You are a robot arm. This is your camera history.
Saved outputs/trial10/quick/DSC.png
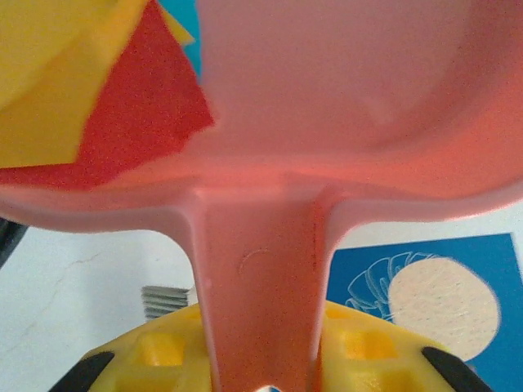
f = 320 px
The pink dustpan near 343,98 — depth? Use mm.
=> 82
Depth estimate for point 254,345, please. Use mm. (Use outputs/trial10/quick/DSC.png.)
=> 71
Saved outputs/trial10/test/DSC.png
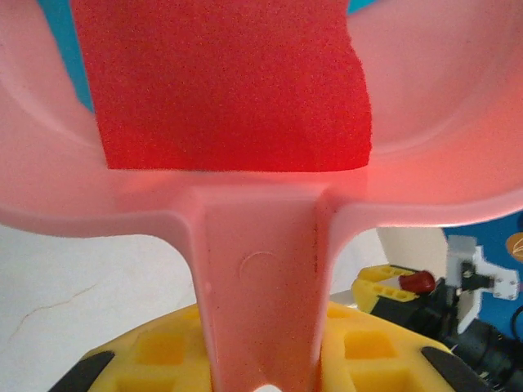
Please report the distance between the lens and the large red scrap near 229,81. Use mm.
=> 72
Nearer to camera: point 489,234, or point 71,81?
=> point 71,81
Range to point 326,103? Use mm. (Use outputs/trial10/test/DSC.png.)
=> 74
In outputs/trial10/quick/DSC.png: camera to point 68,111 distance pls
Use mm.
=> 73
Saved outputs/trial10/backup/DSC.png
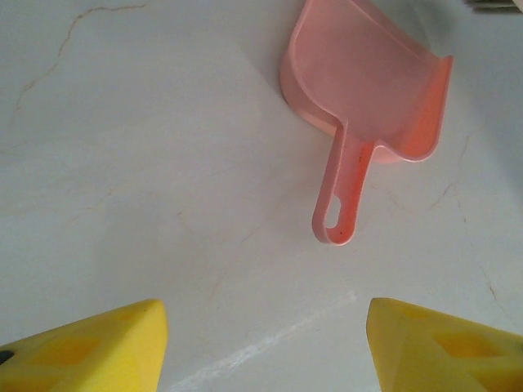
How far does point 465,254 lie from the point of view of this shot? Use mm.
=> 288
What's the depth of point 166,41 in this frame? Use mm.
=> 202
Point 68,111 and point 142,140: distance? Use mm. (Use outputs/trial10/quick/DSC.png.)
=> 17
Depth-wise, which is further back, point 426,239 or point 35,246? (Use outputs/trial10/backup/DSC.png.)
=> point 426,239
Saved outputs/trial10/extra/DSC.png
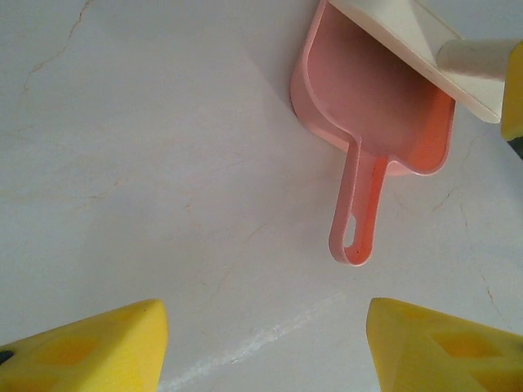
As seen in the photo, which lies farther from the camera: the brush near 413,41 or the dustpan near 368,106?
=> dustpan
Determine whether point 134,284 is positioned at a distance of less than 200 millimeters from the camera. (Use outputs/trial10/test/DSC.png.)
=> no
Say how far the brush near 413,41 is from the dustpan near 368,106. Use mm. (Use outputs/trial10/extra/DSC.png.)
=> 65
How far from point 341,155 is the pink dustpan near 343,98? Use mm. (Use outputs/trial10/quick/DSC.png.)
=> 15
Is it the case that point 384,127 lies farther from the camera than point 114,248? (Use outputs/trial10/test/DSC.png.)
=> no
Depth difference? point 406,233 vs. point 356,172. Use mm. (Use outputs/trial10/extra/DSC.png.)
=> 56
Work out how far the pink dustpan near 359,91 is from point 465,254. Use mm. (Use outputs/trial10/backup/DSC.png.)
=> 176
